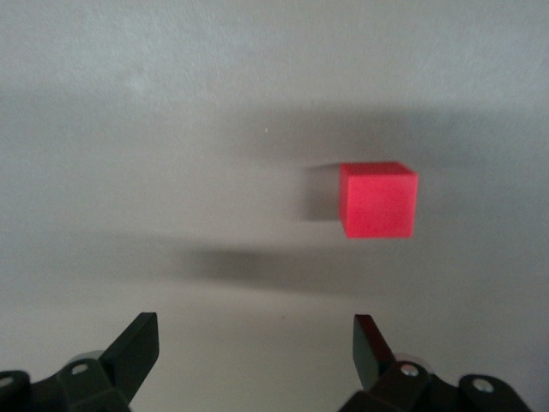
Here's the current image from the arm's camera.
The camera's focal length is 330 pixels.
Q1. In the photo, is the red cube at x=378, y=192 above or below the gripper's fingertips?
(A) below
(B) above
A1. B

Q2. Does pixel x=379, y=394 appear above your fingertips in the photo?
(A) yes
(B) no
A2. B

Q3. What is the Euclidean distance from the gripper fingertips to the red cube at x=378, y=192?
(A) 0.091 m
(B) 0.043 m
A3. A

